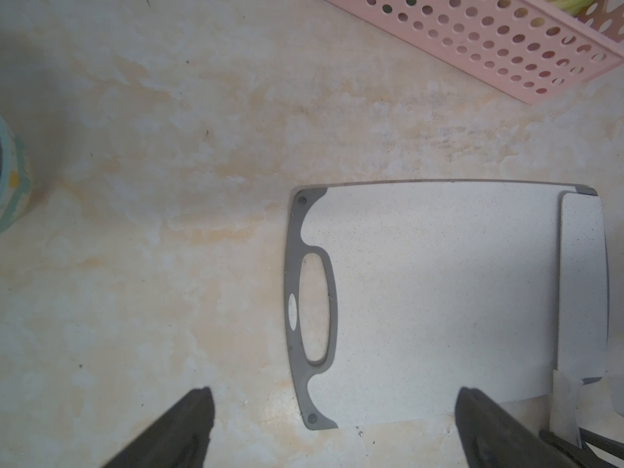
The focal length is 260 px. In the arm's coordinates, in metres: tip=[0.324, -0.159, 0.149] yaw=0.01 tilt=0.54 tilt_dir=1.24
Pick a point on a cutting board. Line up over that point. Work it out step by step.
Cutting board: at (430, 283)
Spot straight below the gripper: (292, 308)
Gap right in the picture ≈ 0.128 m
Gap up in the picture ≈ 0.018 m
Picture right, in the arm's axes = (cos(yaw), sin(yaw)) = (cos(0.01), sin(0.01)) = (1.000, 0.010)
Picture up, in the arm's axes = (-sin(yaw), cos(yaw)) = (-0.010, 1.000)
Move = gap right * picture right + gap up * picture up = 0.128 * (1.000, 0.010) + 0.018 * (-0.010, 1.000) = (0.128, 0.019) m
New position = tip + move = (0.324, -0.159) + (0.128, 0.019) = (0.452, -0.140) m
Length of the move = sqrt(0.128^2 + 0.019^2) = 0.129 m
Lined up before the move (within 0.02 m)? 0.129 >= 0.02, so no
